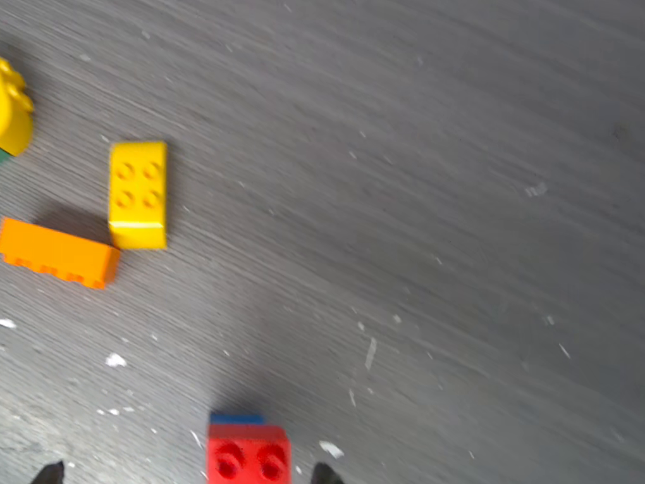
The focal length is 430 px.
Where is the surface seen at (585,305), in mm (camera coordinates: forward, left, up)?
(300, -142, -34)

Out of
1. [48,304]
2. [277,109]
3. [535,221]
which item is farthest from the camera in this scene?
[535,221]

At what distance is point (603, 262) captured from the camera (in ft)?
1.003

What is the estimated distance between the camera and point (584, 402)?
0.964 feet

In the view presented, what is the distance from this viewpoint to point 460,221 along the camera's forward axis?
0.289 m

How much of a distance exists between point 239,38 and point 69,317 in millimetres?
198

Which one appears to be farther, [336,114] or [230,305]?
[336,114]

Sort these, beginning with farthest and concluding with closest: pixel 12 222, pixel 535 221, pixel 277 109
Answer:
pixel 535 221
pixel 277 109
pixel 12 222

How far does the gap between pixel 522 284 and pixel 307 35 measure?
190 millimetres

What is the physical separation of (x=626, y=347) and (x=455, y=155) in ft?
0.449

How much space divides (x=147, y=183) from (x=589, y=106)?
10.62 inches

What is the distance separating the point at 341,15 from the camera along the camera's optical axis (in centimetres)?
28.7

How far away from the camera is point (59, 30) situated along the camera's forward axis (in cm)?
24.3

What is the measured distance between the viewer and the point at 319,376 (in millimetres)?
260

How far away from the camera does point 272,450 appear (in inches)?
6.81

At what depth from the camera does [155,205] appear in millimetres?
225

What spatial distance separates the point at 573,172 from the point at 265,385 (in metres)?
0.218

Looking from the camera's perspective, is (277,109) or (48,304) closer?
(48,304)

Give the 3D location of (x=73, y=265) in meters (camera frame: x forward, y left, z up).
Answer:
(0.203, 0.133, -0.012)

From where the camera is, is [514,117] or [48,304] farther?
[514,117]

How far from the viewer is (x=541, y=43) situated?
314mm

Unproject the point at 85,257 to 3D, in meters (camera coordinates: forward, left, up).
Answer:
(0.205, 0.127, -0.008)

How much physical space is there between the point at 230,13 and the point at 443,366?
240mm
